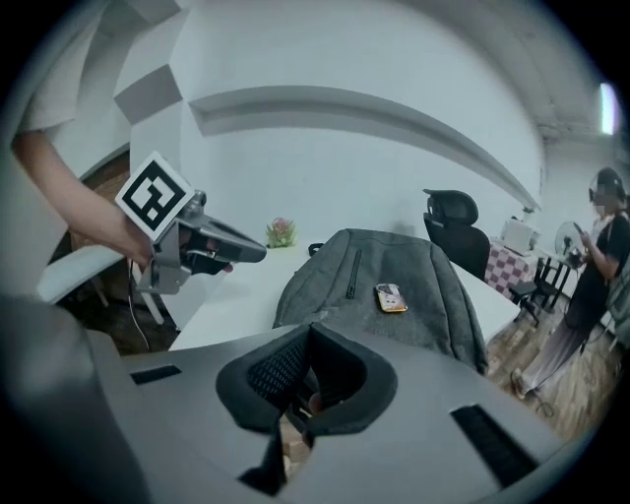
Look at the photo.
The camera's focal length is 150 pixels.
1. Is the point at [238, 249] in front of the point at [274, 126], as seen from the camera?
Yep.
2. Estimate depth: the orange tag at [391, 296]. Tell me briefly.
9.2 inches or so.
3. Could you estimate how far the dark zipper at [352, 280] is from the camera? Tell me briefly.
Somewhere near 11.2 inches.
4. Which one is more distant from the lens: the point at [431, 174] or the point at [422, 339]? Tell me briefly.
Farther: the point at [431, 174]
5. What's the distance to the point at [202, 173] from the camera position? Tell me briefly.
Roughly 25.7 inches from the viewpoint.
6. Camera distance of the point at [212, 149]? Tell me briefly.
24.3 inches.
